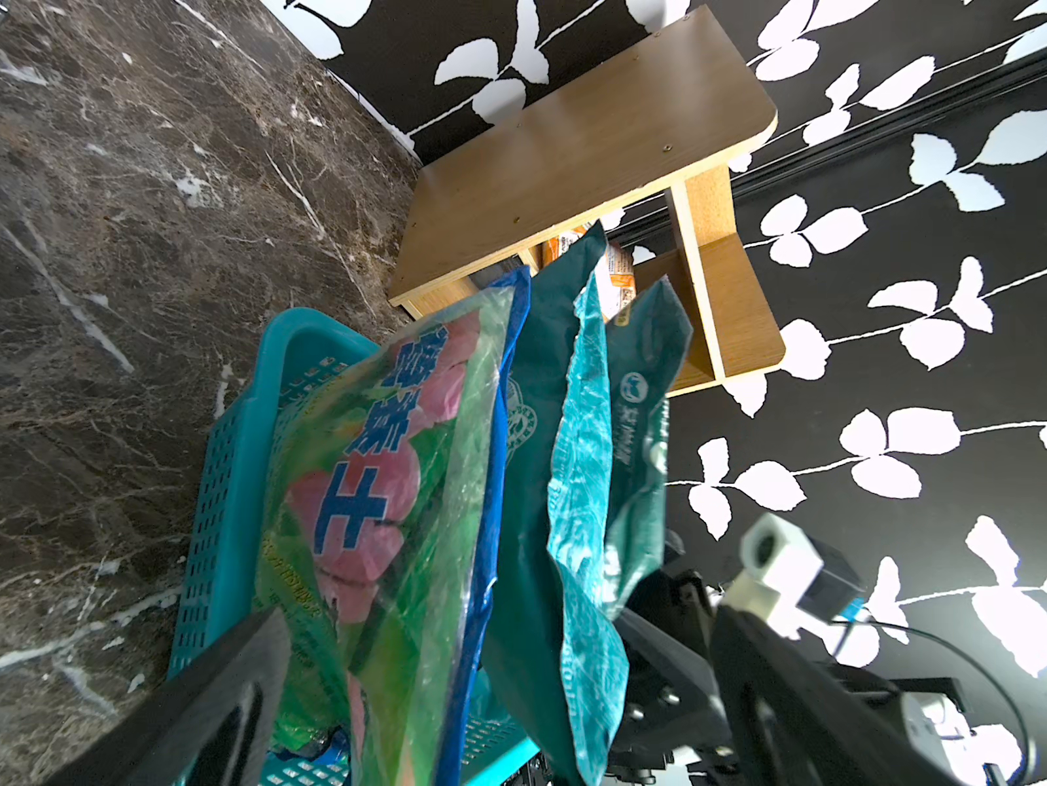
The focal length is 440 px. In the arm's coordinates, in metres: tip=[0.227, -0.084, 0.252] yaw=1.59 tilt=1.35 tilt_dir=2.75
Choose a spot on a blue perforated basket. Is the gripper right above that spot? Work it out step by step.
Blue perforated basket: at (310, 348)
Where the gripper would land: (17, 681)
Error right in the picture ~ 0.019 m
Error up in the picture ~ 0.148 m
Picture right, in the arm's axes = (cos(yaw), sin(yaw)) = (cos(1.59), sin(1.59)) = (-0.019, 1.000)
Picture up, in the arm's axes = (-sin(yaw), cos(yaw)) = (-1.000, -0.019)
Move = error right * picture right + error up * picture up = 0.019 * (-0.019, 1.000) + 0.148 * (-1.000, -0.019) = (-0.148, 0.016) m
Goal = tip + move = (0.227, -0.084) + (-0.148, 0.016) = (0.079, -0.068) m
Length of the move = sqrt((-0.148)**2 + 0.016**2) = 0.149 m
Lined up (within 0.02 m)? 0.149 >= 0.02, so no
